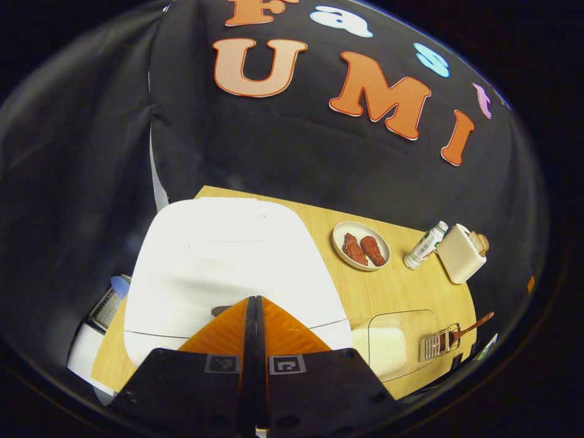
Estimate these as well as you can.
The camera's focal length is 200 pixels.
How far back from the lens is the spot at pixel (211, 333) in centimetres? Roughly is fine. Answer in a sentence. In camera coordinates, the spot at pixel (211, 333) has a depth of 9 centimeters.
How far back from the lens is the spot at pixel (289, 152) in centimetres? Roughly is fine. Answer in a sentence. In camera coordinates, the spot at pixel (289, 152) has a depth of 66 centimeters.
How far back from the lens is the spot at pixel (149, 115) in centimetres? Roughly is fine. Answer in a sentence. In camera coordinates, the spot at pixel (149, 115) has a depth of 53 centimeters.
